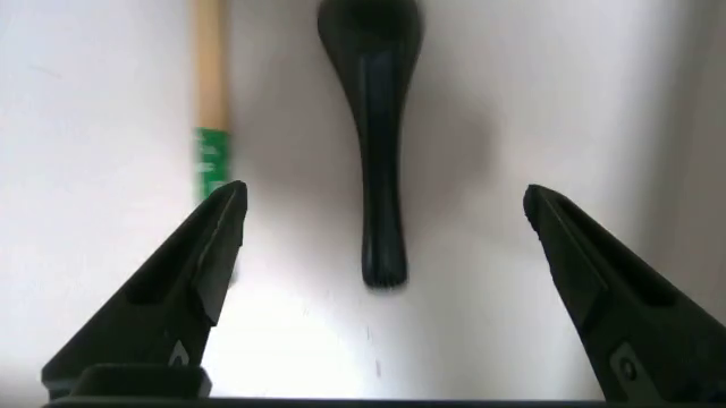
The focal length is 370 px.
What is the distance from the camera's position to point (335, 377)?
8.25 inches

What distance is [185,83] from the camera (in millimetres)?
176

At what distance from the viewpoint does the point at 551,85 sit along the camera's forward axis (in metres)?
0.18

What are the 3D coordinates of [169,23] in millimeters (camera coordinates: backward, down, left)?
(-170, -84, 89)

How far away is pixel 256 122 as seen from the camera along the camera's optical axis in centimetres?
18.0

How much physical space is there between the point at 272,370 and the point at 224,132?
13.4 centimetres

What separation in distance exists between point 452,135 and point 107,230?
0.611 ft

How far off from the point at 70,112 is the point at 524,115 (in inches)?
8.87

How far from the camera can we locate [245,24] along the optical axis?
17.2 cm

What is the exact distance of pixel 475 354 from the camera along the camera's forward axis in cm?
20.9

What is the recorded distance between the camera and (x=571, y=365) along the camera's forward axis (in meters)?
0.21

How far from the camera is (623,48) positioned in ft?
0.58

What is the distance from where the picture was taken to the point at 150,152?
18.5 cm

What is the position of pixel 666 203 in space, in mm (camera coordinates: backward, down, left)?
(-169, 0, -141)

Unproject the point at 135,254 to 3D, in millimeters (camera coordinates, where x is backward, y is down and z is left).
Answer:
(-194, 27, 119)

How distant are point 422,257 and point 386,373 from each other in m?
0.07

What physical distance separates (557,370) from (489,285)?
66 mm

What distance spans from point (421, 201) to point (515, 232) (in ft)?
0.17
